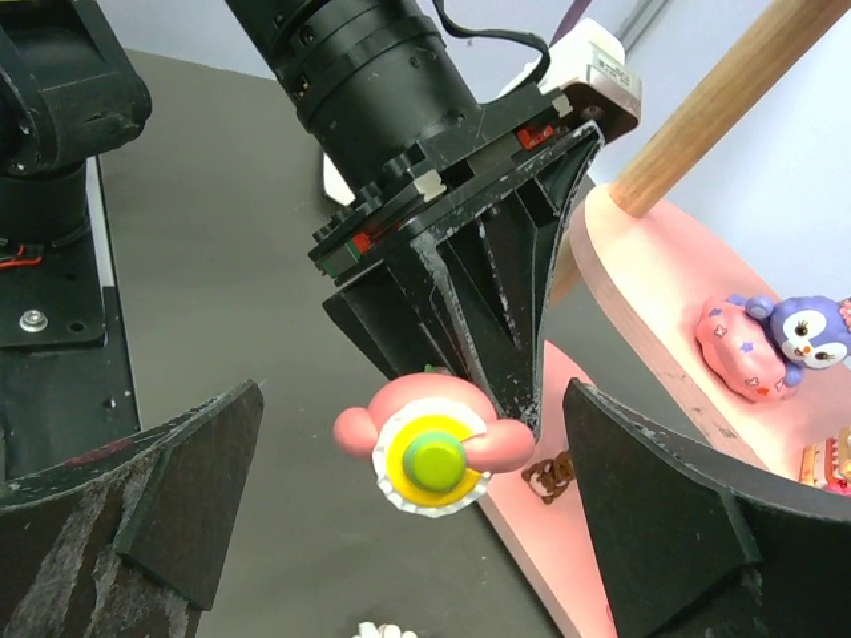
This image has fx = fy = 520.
The pink toy at <739, 352> measures 1 in across.
Tip to tip, the pink toy at <739, 352> measures about 2 in.
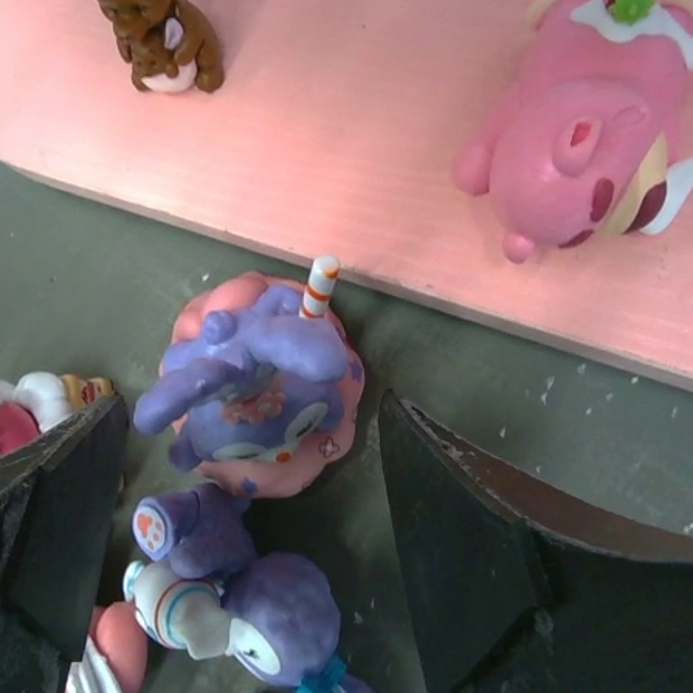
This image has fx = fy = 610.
The purple figurine at <194, 529> measures 1 in across.
